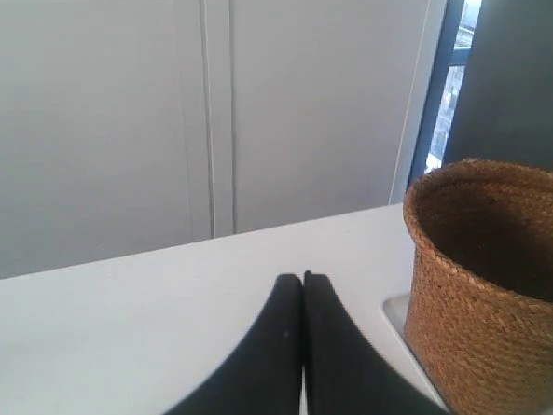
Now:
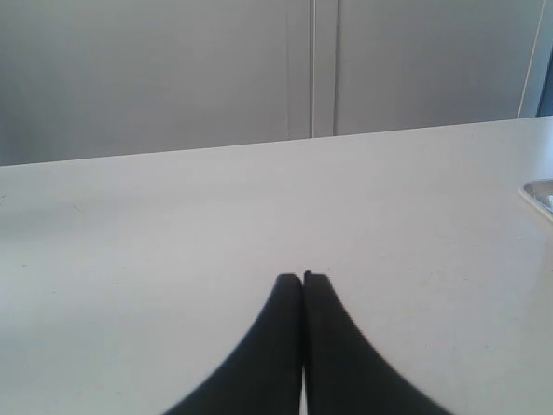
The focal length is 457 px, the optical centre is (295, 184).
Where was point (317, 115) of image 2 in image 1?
[218, 184]
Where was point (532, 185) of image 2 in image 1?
[390, 300]
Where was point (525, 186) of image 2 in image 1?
[384, 303]
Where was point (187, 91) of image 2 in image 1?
[86, 172]
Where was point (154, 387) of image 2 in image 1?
out of view
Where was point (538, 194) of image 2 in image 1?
[393, 312]
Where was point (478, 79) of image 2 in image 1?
[363, 147]
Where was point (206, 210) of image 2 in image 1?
[108, 349]
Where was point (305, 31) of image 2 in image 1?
[204, 114]
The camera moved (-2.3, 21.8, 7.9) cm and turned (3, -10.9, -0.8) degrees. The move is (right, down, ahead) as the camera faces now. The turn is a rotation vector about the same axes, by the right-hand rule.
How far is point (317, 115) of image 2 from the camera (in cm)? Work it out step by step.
Match in image 1: (218, 184)
Lens distortion: small
Corrected for the turn = (218, 184) rotated by (-3, 10.9, 0.8) degrees = (305, 207)
Parallax in y = 207 - 115 = 92 px
Pixels from centre = 207 - 184 = 23 px
Depth = (focal length * move down - pixels from centre * move ahead) / parallax = (457 * 21.8 - 23 * 7.9) / 92 = (9962.6 - 181.7) / 92 = 9780.9 / 92 = 106.3 cm
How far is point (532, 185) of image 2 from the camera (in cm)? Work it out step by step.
Match in image 1: (390, 300)
Lens distortion: small
Corrected for the turn = (390, 300) rotated by (-3, 10.9, 0.8) degrees = (486, 336)
Parallax in y = 336 - 185 = 151 px
Pixels from centre = 336 - 184 = 152 px
Depth = (focal length * move down - pixels from centre * move ahead) / parallax = (457 * 21.8 - 152 * 7.9) / 151 = (9962.6 - 1200.8) / 151 = 8761.8 / 151 = 58.0 cm
